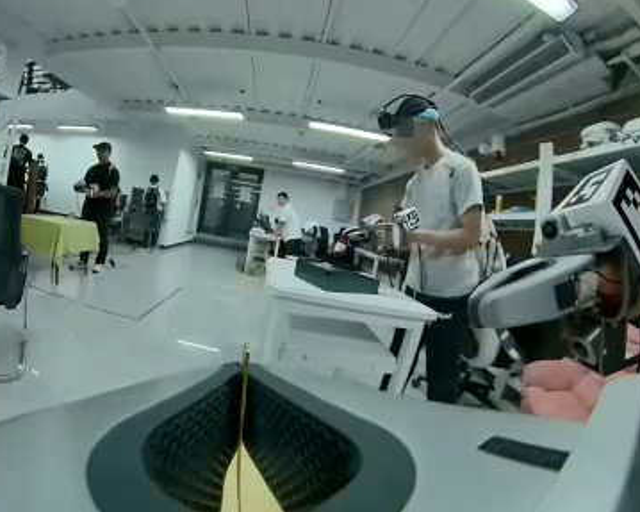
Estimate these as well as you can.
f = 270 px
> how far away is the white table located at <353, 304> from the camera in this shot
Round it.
Approximately 0.9 m
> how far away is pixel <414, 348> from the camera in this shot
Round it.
Approximately 1.0 m
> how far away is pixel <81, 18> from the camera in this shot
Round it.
Approximately 1.5 m
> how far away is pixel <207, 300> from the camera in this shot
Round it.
Approximately 2.9 m
